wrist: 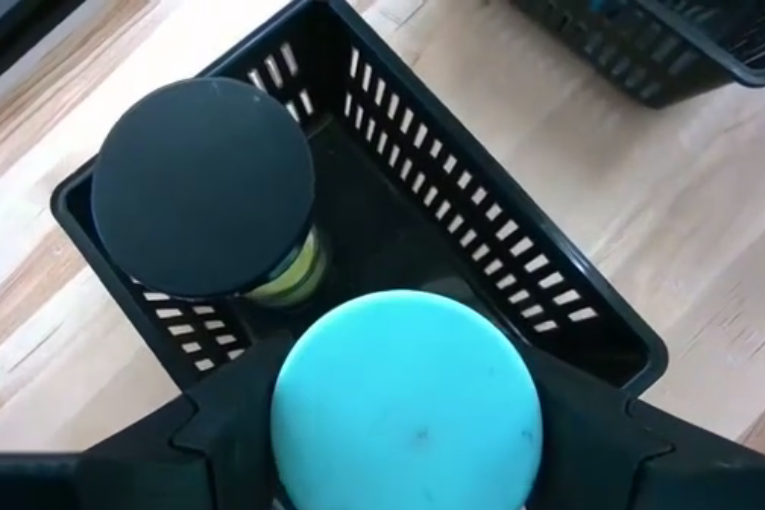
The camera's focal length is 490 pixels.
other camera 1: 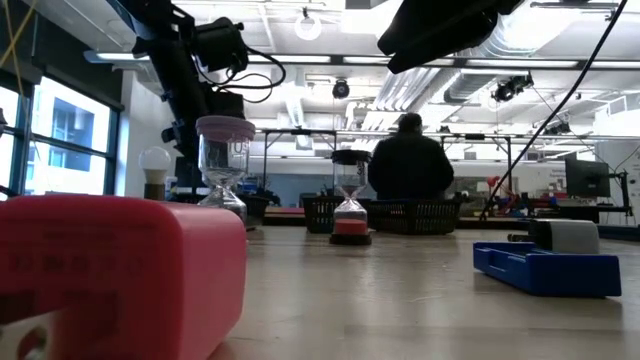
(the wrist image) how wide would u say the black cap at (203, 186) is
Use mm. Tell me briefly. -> Somewhere near 45 mm.
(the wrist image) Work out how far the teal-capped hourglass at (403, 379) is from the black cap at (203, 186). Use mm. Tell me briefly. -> Best guess: 53 mm.
